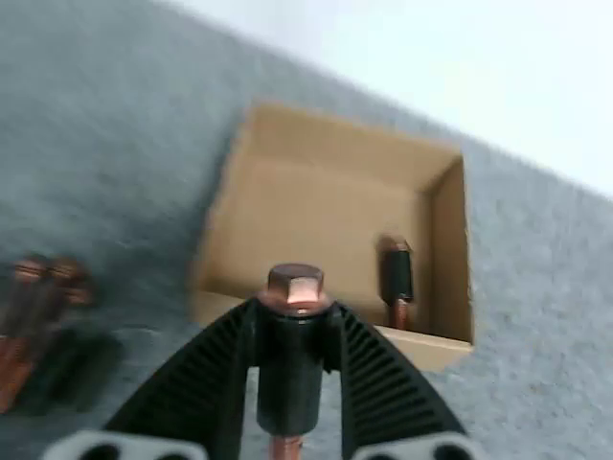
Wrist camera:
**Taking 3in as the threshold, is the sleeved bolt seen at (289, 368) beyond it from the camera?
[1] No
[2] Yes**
2

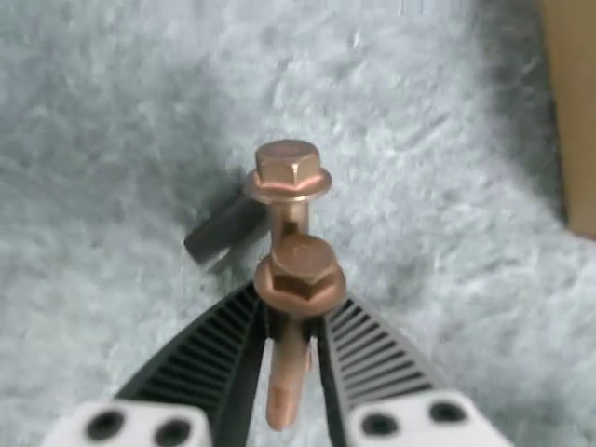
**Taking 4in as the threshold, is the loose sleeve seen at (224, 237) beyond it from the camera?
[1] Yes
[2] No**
1

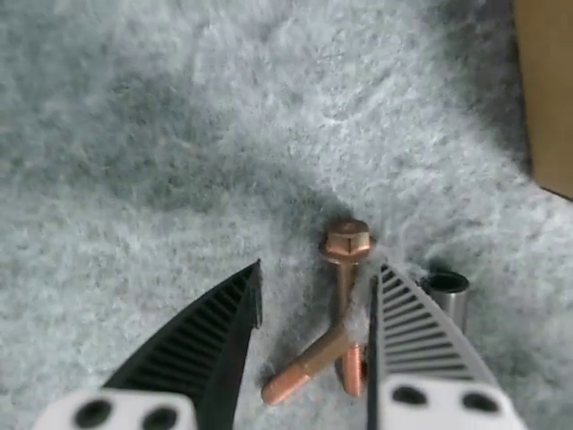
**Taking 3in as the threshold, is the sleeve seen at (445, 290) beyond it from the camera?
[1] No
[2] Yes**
2

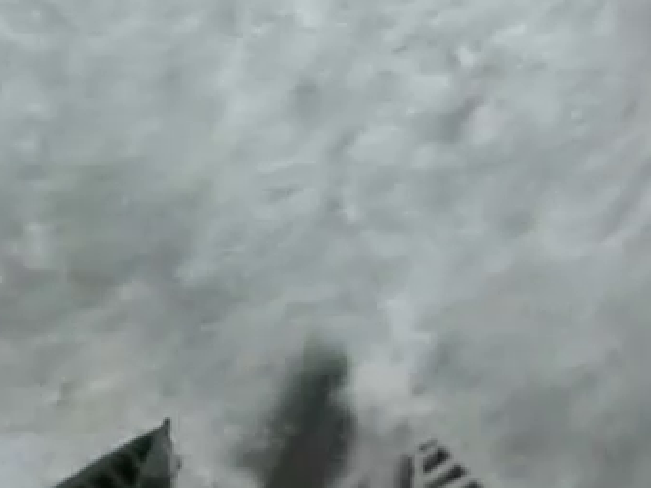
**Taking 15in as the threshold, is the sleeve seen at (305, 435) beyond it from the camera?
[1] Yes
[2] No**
2

